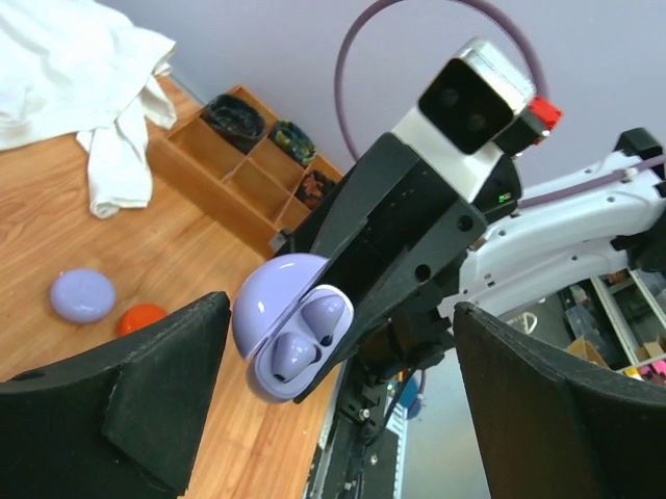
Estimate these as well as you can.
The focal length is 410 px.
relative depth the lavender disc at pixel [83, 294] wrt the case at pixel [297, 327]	0.199 meters
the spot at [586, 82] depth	0.596 meters
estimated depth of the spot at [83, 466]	0.069 meters
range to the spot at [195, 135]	0.551 meters
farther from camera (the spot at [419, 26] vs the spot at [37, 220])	the spot at [419, 26]
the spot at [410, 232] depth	0.213 meters
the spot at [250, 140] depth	0.578 meters
